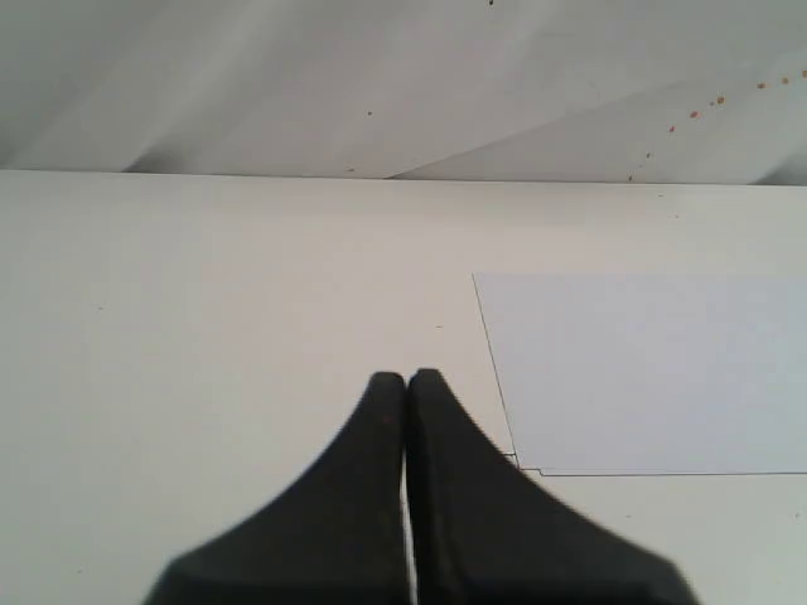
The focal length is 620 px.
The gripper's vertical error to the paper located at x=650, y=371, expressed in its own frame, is 14.5 centimetres down.
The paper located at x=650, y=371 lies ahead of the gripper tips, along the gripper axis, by 28.6 centimetres.
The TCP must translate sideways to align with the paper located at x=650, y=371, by 17.3 centimetres to the right.
